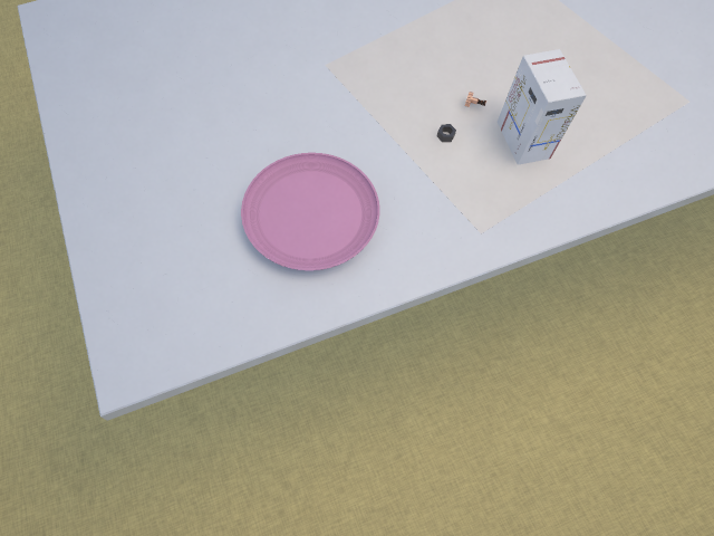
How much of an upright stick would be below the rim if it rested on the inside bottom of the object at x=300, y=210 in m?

Roughly 0.014 meters

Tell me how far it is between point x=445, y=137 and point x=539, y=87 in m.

Roughly 0.162 meters

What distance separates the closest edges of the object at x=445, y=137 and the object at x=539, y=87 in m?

Roughly 0.075 meters

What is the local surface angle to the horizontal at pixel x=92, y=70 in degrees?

Roughly 0 deg

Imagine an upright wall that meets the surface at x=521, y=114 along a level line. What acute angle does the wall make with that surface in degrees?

Roughly 0 deg

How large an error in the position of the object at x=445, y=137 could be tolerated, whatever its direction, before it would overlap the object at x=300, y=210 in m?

Roughly 0.146 meters

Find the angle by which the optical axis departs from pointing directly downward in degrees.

Roughly 27 deg

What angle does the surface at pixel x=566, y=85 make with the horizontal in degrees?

Roughly 0 deg

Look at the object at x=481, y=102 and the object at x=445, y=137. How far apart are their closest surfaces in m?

Roughly 0.052 meters

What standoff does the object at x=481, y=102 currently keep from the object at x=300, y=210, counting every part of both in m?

Roughly 0.221 meters

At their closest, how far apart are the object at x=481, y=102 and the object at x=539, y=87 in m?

Roughly 0.031 meters

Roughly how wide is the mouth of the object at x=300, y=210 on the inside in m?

Roughly 0.198 meters

